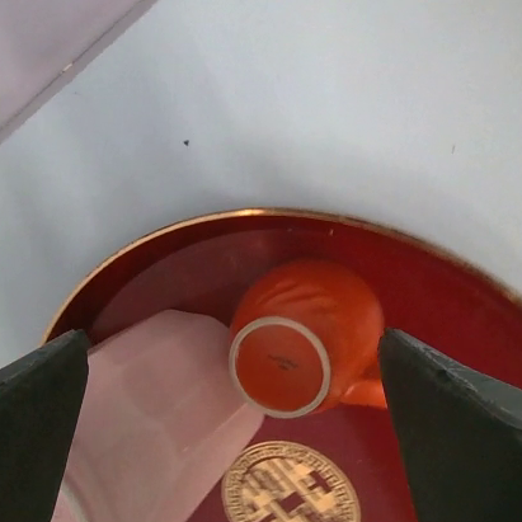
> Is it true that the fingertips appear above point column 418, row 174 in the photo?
No
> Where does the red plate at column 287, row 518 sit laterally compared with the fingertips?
1 in to the right
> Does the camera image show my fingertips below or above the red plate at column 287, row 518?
Above
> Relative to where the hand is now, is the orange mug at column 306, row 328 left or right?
Right
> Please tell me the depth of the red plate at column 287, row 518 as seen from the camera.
10 in
